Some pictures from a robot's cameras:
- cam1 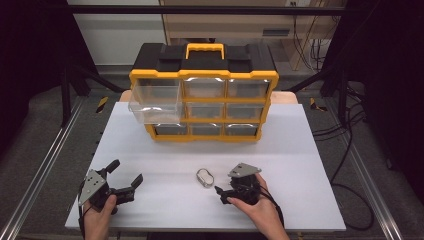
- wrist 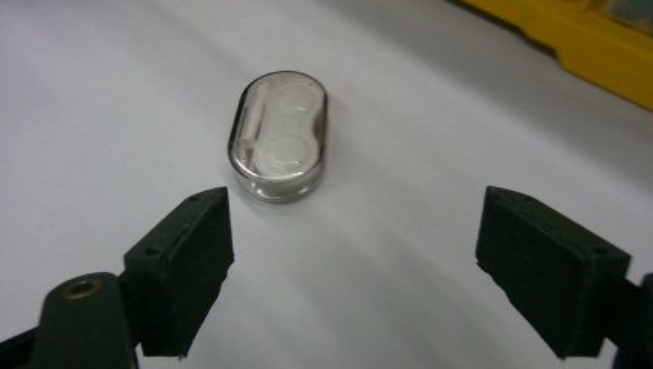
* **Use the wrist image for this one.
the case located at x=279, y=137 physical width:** 4.0 cm
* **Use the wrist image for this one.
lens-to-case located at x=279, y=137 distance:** 13.9 cm
